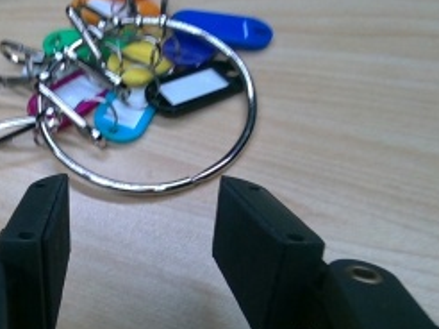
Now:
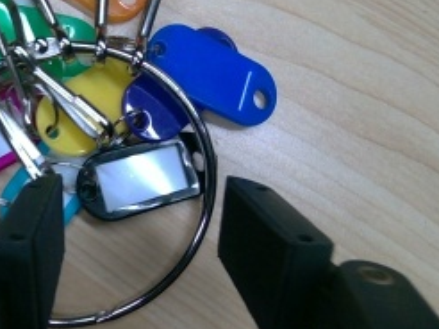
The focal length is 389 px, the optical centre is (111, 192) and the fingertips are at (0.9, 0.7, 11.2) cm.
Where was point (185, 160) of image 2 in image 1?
[222, 74]
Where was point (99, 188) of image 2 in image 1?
[164, 98]
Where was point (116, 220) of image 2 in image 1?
[183, 115]
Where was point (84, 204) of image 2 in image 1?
[156, 108]
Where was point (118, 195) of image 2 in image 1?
[180, 98]
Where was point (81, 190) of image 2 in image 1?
[151, 99]
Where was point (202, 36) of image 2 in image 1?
[203, 9]
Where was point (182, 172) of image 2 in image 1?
[222, 79]
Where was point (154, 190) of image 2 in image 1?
[205, 91]
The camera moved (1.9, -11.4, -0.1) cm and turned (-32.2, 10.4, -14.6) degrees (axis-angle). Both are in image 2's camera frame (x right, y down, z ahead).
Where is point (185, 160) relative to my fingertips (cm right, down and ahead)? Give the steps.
In image 1: (222, 74)
Lens distortion: small
Corrected for the turn = (222, 74) rotated by (32.2, -10.4, 14.6) degrees = (246, -193)
Disparity in y = -193 - 160 = -353 px
Pixels from centre = -193 - 192 = -385 px
Depth = (focal length · move down - pixels from centre · move ahead) / disparity = (389 · (-11.4) - (-385) · (-0.1)) / (-353) = (-4434.6 - 38.5) / (-353) = -4473.1 / (-353) = 12.7 cm
Right of the camera = (x - centre x) · depth / focal length = (185 - 111) · 12.7 / 389 = 2.4 cm
Down from the camera = (y - centre y) · depth / focal length = (160 - 192) · 12.7 / 389 = -1.0 cm
Offset = (right, down, depth) - fingertips = (2.4, -1.0, 12.7) - (0.9, 0.7, 11.2) = (1.5, -1.7, 1.5) cm
Would the fingertips close on that exact spot? no
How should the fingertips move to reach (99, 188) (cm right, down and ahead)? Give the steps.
In image 1: (164, 98)
Lens distortion: small
Corrected for the turn = (164, 98) rotated by (32.2, -10.4, 14.6) degrees = (163, -184)
Disparity in y = -184 - 188 = -372 px
Pixels from centre = -184 - 192 = -376 px
Depth = (focal length · move down - pixels from centre · move ahead) / disparity = (389 · (-11.4) - (-376) · (-0.1)) / (-372) = (-4434.6 - 37.6) / (-372) = -4472.2 / (-372) = 12.0 cm
Right of the camera = (x - centre x) · depth / focal length = (99 - 111) · 12.0 / 389 = -0.4 cm
Down from the camera = (y - centre y) · depth / focal length = (188 - 192) · 12.0 / 389 = -0.1 cm
Offset = (right, down, depth) - fingertips = (-0.4, -0.1, 12.0) - (0.9, 0.7, 11.2) = (-1.3, -0.8, 0.8) cm
Would the fingertips close on that exact spot? maybe
